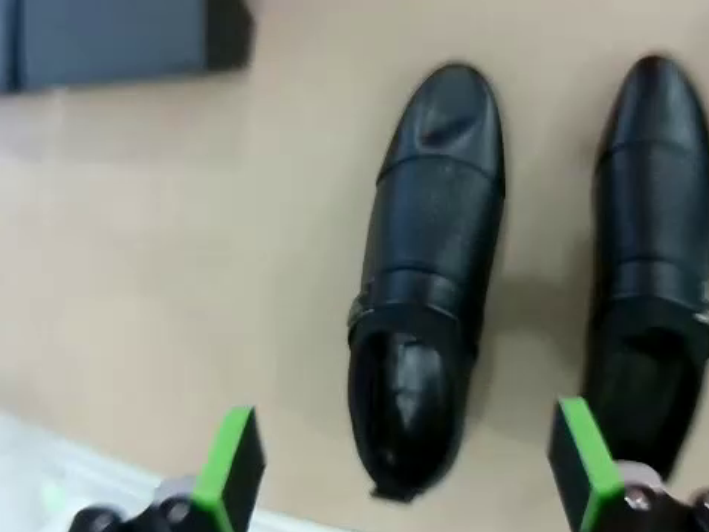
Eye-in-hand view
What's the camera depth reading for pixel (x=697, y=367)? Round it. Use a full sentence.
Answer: Relative to the camera, pixel (x=697, y=367) sits at a depth of 10 in.
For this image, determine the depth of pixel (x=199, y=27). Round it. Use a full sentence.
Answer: The camera's distance to pixel (x=199, y=27) comes out to 13 in.
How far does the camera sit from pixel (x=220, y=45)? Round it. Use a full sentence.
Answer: The z-distance from the camera to pixel (x=220, y=45) is 14 in.
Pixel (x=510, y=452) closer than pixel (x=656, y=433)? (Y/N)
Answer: N.
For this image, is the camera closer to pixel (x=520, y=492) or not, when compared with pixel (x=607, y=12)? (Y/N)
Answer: N.
